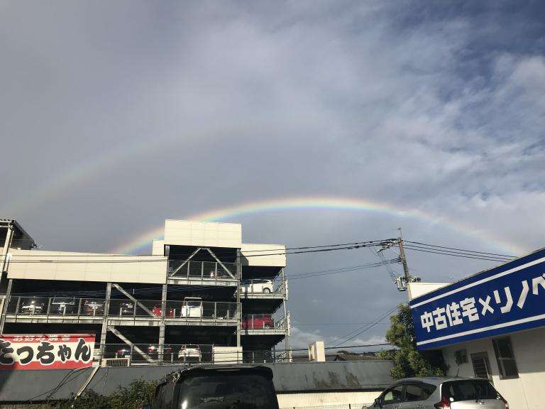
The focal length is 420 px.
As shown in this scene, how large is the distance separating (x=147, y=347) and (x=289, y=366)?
11.2 meters

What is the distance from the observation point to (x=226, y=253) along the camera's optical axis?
31953 mm

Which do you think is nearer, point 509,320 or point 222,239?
point 509,320

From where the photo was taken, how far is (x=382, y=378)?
19266 mm

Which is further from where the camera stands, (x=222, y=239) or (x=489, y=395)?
(x=222, y=239)

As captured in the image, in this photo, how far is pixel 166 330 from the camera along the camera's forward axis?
2931 centimetres

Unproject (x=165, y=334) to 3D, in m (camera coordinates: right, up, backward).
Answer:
(-7.75, -9.45, -30.48)

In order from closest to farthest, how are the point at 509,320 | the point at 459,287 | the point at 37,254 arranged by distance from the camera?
the point at 509,320 < the point at 459,287 < the point at 37,254

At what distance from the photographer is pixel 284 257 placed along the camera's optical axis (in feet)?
114

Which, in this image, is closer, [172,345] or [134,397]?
[134,397]

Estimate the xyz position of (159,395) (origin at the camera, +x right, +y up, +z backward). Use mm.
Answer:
(-2022, -3403, -7500)

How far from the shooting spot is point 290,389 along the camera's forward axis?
18297 mm

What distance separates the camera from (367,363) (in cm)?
1975

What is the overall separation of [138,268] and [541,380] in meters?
24.6

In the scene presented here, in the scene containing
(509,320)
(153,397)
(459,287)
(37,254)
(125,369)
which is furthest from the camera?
(37,254)

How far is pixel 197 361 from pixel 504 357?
16265 mm

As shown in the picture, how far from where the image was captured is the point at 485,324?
1367 centimetres

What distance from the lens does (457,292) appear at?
15.3m

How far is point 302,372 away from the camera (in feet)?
62.9

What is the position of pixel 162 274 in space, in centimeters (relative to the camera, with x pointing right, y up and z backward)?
(-780, -494, -2969)

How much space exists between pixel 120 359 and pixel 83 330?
26.6 feet

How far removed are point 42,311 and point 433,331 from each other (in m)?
23.7

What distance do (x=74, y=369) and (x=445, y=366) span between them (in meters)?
15.6
